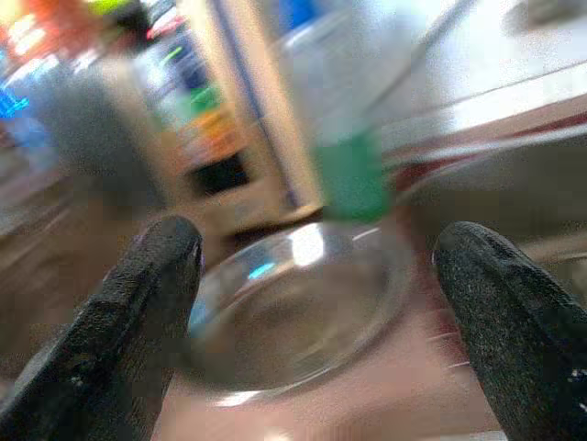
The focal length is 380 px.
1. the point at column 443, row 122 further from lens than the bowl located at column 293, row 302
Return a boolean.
True
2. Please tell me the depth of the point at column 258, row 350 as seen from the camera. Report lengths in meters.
Around 0.233 m
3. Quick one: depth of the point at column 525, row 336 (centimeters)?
Around 6.5 cm
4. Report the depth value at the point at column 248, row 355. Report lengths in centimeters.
Around 23.2 cm
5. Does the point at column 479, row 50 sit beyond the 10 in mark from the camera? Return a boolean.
True
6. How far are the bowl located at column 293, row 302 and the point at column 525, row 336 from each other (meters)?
Around 0.202 m
